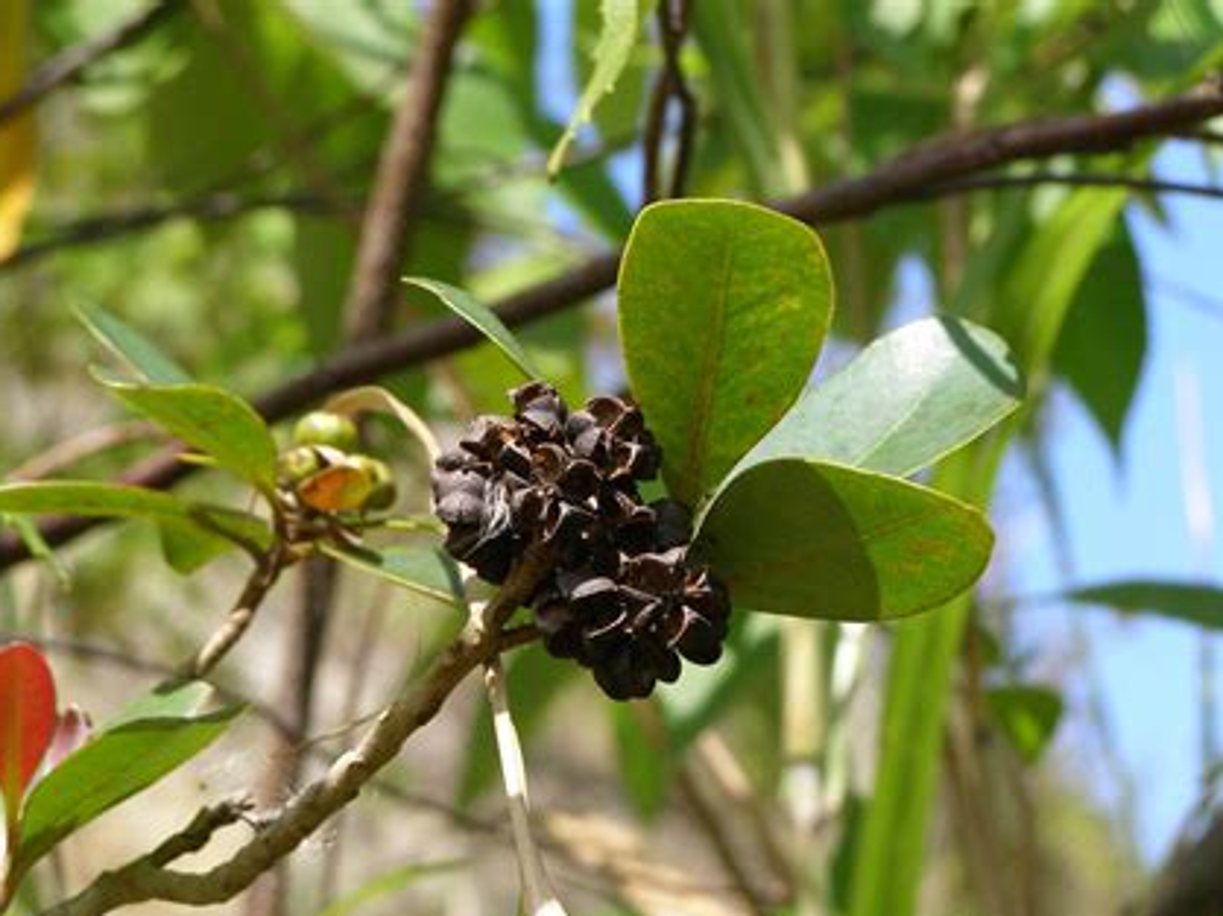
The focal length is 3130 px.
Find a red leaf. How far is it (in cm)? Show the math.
Position in the image: (13, 715)
Edges: (13, 817), (16, 642)
Size in the image = sqrt((16 - 13)^2 + (817 - 642)^2) = 175 px
True size: about 2.9 cm
Depth = focal length * true size / size in the image = 3130 * 2.9 / 175 = 51.9 cm
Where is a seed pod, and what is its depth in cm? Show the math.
Position in the image: (583, 537)
Edges: (487, 417), (697, 662)
Size in the image = sqrt((697 - 487)^2 + (662 - 417)^2) = 323 px
True size: about 4.8 cm
Depth = focal length * true size / size in the image = 3130 * 4.8 / 323 = 46.5 cm
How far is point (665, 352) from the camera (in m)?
0.487
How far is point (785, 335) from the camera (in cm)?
48.4
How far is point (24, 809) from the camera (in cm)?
51.1
